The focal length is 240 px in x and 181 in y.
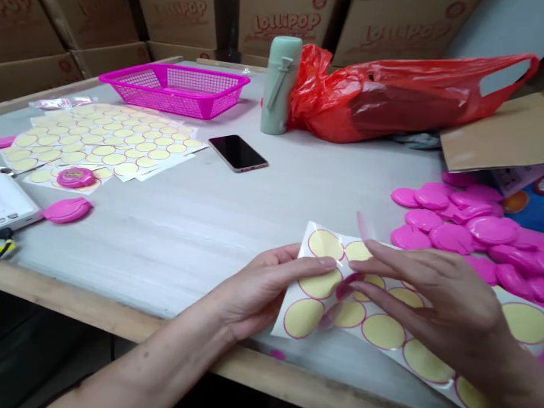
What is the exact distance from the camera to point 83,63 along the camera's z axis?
1.06 meters

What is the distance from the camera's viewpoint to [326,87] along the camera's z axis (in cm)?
48.9

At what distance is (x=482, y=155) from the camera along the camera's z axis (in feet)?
1.34

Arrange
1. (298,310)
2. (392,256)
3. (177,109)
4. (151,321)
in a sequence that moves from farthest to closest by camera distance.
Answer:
1. (177,109)
2. (151,321)
3. (298,310)
4. (392,256)

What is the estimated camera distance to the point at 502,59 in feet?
1.30

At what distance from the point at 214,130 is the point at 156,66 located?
0.43m

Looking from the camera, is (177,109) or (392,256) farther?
(177,109)

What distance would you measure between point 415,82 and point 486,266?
0.44 m

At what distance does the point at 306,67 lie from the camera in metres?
0.52

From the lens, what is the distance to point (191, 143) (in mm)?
501

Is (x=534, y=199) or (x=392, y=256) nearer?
(x=392, y=256)

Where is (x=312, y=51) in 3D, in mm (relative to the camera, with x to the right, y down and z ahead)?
(91, -462, 509)

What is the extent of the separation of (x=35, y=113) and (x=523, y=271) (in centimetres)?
103.2

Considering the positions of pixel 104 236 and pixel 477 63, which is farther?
pixel 477 63

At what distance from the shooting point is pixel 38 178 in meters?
0.39

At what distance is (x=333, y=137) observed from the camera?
553mm

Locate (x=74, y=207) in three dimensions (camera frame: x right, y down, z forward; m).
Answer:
(-0.295, 0.007, 0.338)

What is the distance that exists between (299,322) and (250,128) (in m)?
0.55

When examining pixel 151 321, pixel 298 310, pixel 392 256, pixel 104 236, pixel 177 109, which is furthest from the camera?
pixel 177 109

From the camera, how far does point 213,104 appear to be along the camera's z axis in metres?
0.57

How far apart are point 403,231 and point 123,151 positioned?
53.7cm

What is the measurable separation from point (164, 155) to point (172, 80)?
1.632 ft

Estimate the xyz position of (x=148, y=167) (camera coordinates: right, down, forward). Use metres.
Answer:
(-0.237, -0.093, 0.434)
